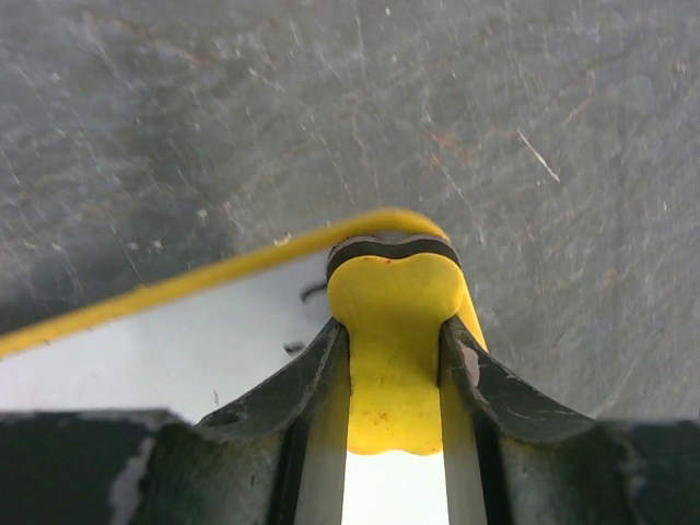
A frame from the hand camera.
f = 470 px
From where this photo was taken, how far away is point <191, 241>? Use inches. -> about 9.9in
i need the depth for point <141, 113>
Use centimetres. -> about 23.1cm
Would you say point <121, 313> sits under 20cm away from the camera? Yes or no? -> yes
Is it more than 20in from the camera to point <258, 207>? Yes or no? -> no
